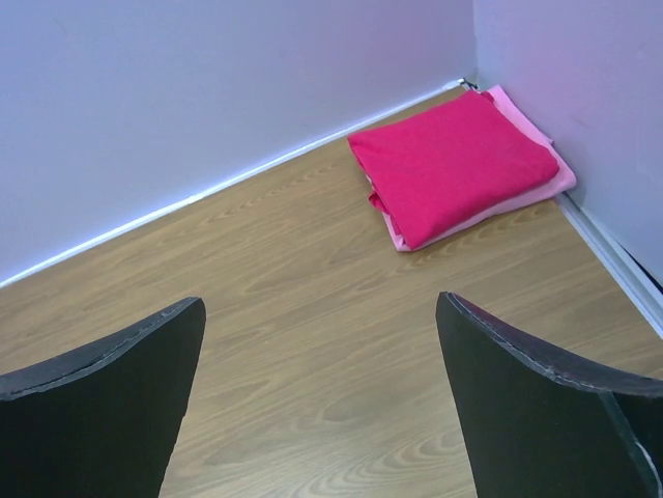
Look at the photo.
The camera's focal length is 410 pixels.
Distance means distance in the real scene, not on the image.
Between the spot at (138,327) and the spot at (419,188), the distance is 46.6cm.
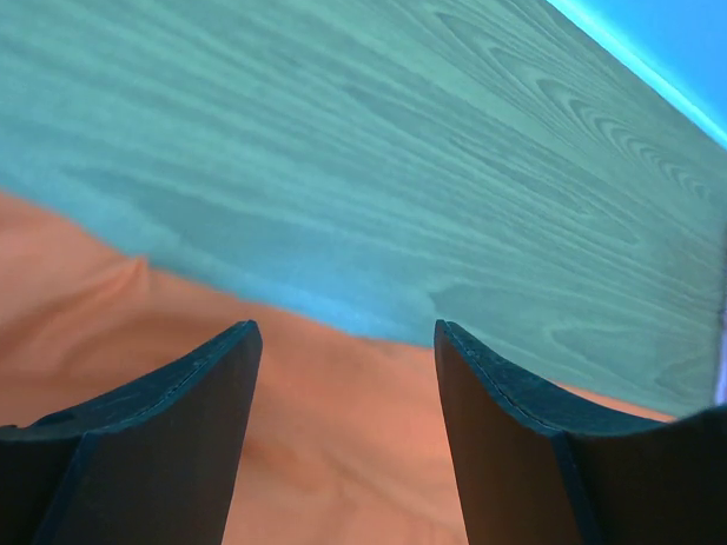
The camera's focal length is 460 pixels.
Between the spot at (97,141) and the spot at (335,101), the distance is 11.7cm.
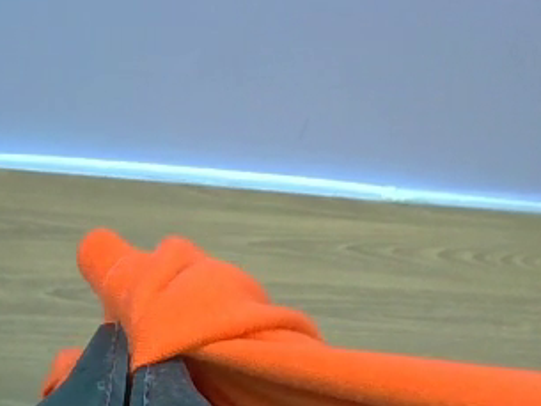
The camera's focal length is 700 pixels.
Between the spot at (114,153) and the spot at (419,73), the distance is 30.6cm.
